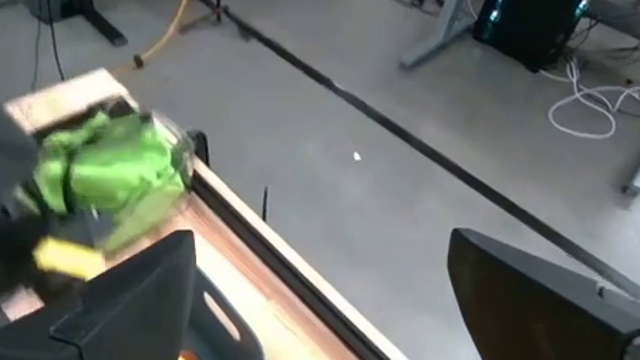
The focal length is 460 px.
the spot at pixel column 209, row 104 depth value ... 7.2 ft.
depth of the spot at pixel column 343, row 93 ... 7.9 ft.
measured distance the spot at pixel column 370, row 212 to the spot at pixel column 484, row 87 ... 3.9 ft.
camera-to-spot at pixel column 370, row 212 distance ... 6.2 ft.
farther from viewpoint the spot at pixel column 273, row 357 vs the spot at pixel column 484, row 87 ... The spot at pixel column 484, row 87.
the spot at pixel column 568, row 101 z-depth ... 8.6 ft.
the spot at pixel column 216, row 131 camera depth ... 6.8 ft.
